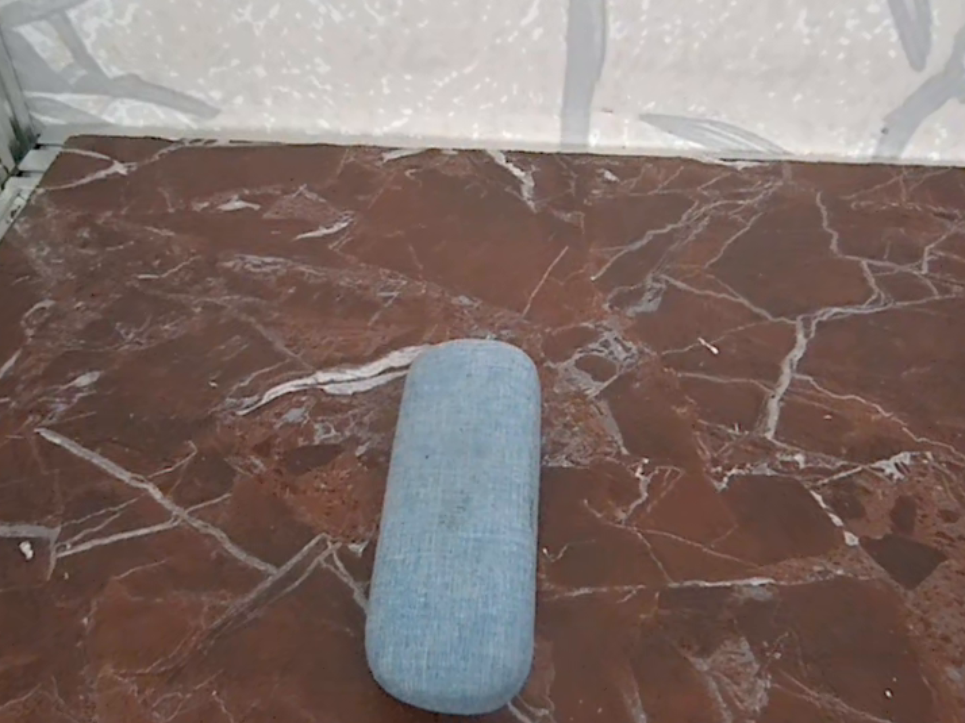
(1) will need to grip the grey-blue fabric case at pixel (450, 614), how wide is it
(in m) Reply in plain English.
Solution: Something like 0.058 m.
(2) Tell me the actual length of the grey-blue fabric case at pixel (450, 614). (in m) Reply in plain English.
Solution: It comes to about 0.151 m.
